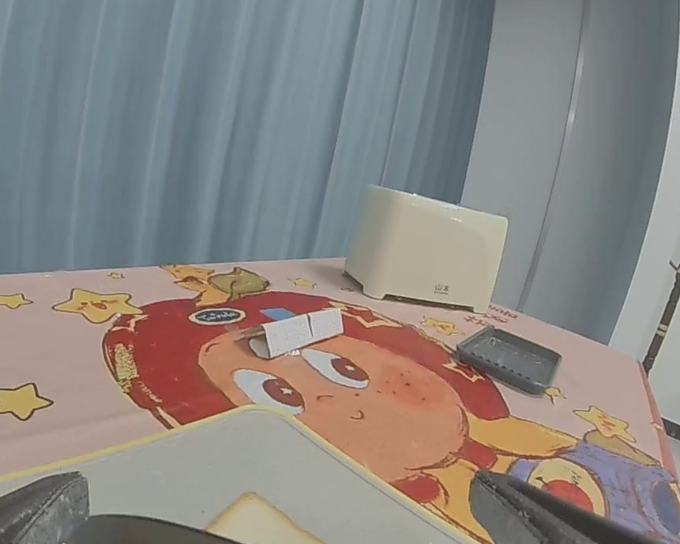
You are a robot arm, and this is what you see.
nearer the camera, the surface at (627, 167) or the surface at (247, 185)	the surface at (247, 185)
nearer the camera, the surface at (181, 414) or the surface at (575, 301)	the surface at (181, 414)
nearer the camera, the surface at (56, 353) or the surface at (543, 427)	the surface at (56, 353)
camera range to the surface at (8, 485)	12.8cm
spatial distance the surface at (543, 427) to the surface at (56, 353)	39.3cm
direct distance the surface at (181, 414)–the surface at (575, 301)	278.9cm
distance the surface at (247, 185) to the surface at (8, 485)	119.9cm
